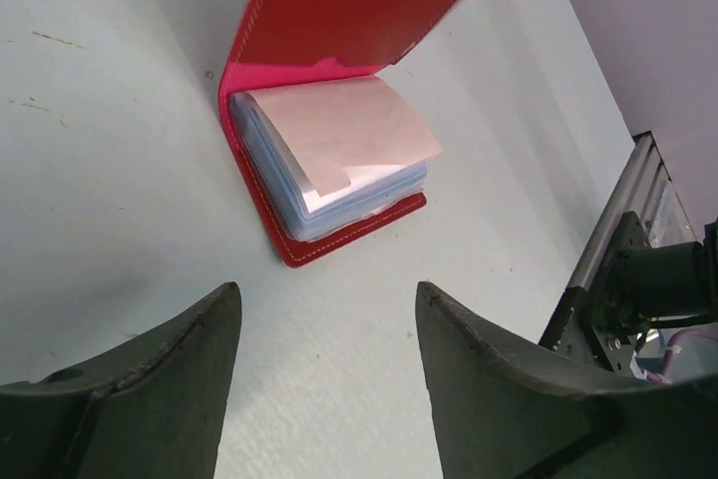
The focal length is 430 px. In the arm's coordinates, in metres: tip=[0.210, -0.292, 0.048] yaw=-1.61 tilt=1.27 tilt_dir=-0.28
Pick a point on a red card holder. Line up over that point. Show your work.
Red card holder: at (307, 40)
Spot straight below the gripper: (266, 308)
Error right in the picture ≈ -0.010 m (measured parallel to the ground, though from here the point appears right of the landing spot)
Error up in the picture ≈ 0.103 m
Picture right, in the arm's axes = (cos(yaw), sin(yaw)) = (cos(-1.61), sin(-1.61)) = (-0.039, -0.999)
Picture up, in the arm's axes = (-sin(yaw), cos(yaw)) = (0.999, -0.039)
Move = error right * picture right + error up * picture up = -0.010 * (-0.039, -0.999) + 0.103 * (0.999, -0.039) = (0.103, 0.006) m
New position = tip + move = (0.210, -0.292) + (0.103, 0.006) = (0.313, -0.286) m
Length of the move = sqrt(0.103^2 + 0.006^2) = 0.103 m
Lined up to begin with (within 0.02 m)? 0.103 >= 0.02, so no
